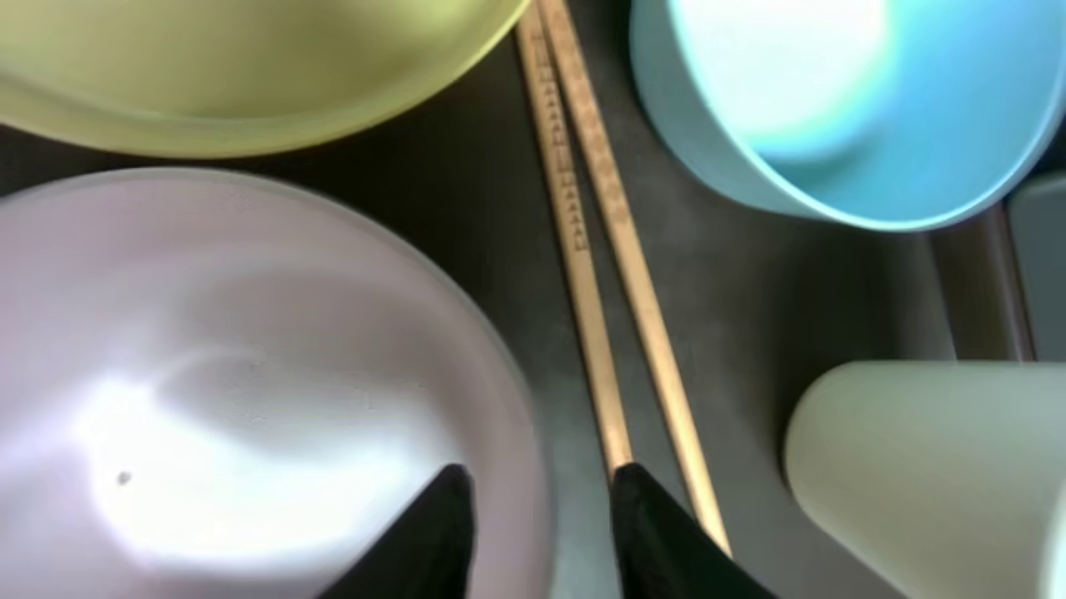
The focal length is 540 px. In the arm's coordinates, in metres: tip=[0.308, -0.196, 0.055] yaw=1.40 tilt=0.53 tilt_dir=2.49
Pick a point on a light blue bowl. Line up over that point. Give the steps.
Light blue bowl: at (971, 117)
Where the gripper would land: (496, 444)
Error right in the image: about 0.133 m
Error up in the image: about 0.087 m
Image right, in the arm's axes = (cos(yaw), sin(yaw)) = (cos(1.40), sin(1.40)) = (0.170, 0.985)
Image up, in the arm's axes = (-sin(yaw), cos(yaw)) = (-0.985, 0.170)
Move = error right * image right + error up * image up = 0.133 * (0.170, 0.985) + 0.087 * (-0.985, 0.170) = (-0.063, 0.146) m
Target = tip + move = (0.308, -0.196) + (-0.063, 0.146) = (0.245, -0.050) m
Distance to move = sqrt((-0.063)^2 + 0.146^2) = 0.159 m
Lined up before moving (within 0.02 m)? 0.159 >= 0.02, so no
